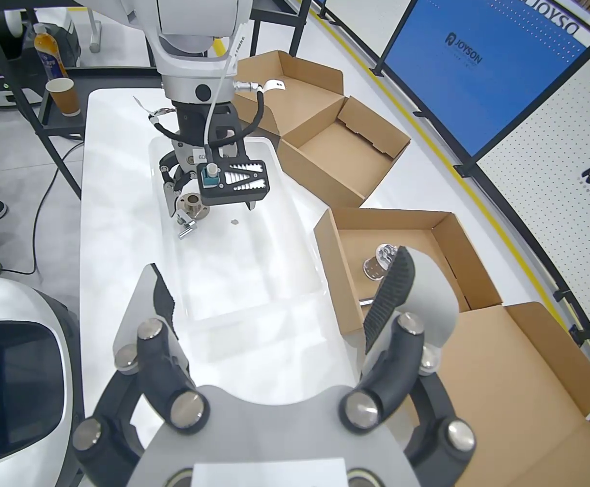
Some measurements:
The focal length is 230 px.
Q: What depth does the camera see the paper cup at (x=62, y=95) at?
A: 61.9 centimetres
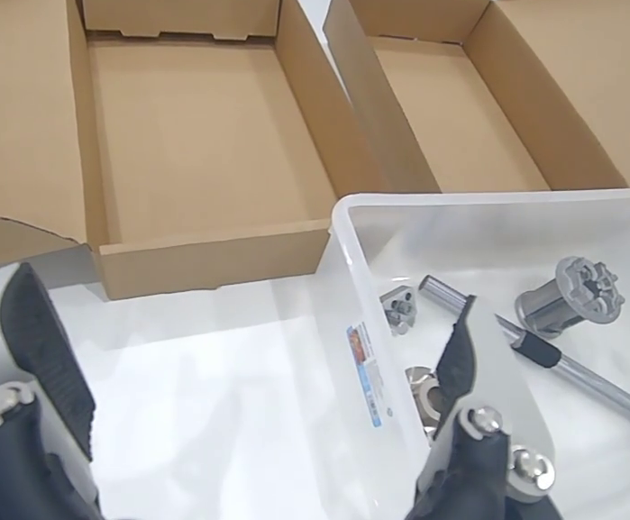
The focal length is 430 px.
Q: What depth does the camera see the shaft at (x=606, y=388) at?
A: 38.3 centimetres
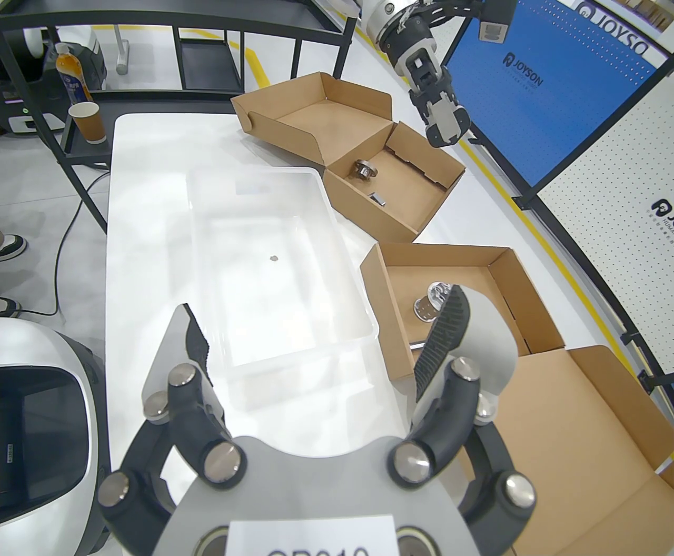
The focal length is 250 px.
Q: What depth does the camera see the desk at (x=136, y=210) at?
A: 38.3 centimetres
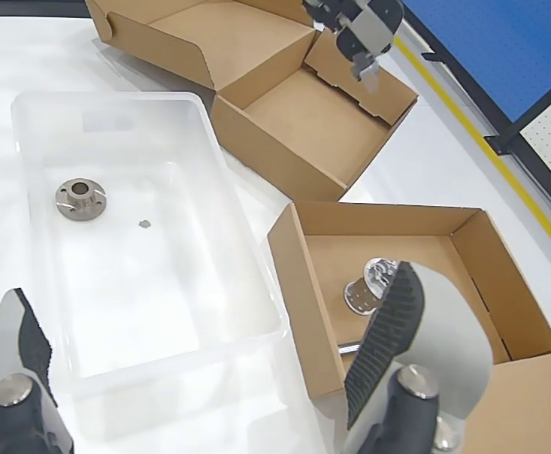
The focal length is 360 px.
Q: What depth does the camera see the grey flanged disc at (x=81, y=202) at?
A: 36.6 centimetres
